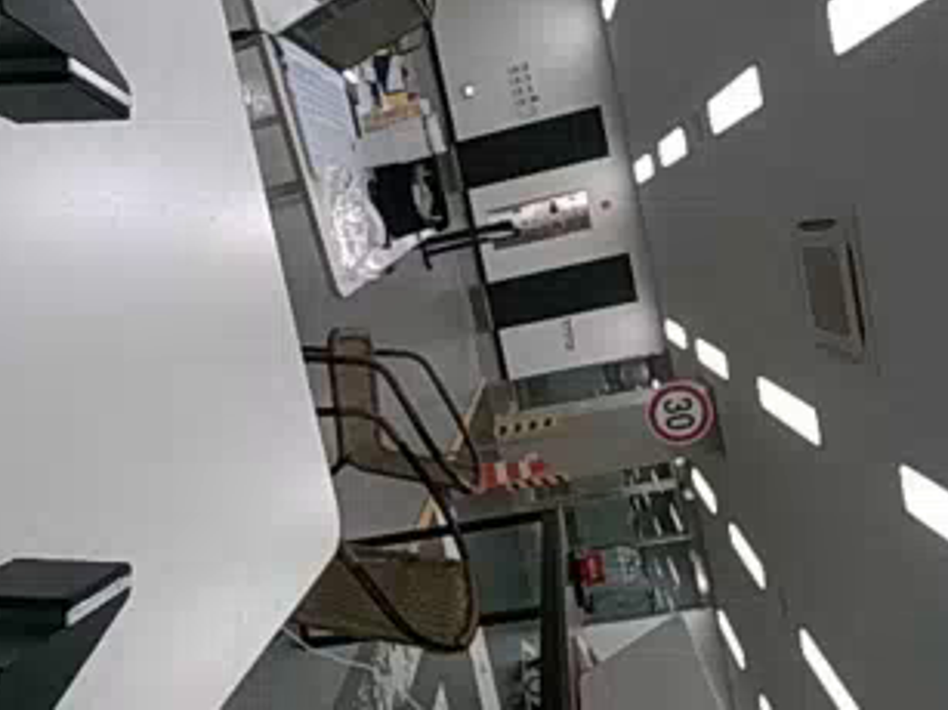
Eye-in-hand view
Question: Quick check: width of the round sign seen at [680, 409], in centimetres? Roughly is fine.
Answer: 45 cm

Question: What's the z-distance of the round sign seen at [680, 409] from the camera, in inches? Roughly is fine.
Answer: 187 in

